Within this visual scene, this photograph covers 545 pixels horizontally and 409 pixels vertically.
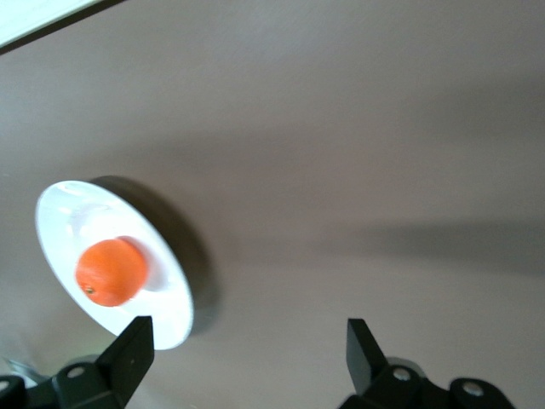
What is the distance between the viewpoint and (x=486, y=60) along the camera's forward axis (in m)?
0.175

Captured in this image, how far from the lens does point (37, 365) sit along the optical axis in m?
0.705

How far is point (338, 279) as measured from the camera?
276mm

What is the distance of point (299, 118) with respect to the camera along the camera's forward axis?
232 millimetres

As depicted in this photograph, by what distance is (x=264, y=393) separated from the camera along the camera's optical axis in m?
0.392

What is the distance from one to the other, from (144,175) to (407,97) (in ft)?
0.800

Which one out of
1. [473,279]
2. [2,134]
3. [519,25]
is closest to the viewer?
[519,25]

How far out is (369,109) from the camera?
0.210m

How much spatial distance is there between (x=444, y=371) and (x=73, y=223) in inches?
16.15

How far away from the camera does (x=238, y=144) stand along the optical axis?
261mm

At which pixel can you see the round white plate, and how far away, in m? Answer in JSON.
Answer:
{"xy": [69, 214], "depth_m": 0.374}

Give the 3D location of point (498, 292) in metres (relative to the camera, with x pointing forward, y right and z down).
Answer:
(0.225, 0.154, 0.060)

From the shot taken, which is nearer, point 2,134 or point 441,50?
point 441,50

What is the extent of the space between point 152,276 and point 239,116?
229mm

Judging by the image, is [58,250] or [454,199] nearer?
[454,199]

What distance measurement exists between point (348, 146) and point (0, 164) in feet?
1.496

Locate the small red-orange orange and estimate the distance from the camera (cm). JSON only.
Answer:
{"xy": [110, 270], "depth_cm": 33.4}

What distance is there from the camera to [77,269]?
0.341 metres

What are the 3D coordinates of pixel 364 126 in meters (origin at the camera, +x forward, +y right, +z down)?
(0.216, 0.059, -0.052)
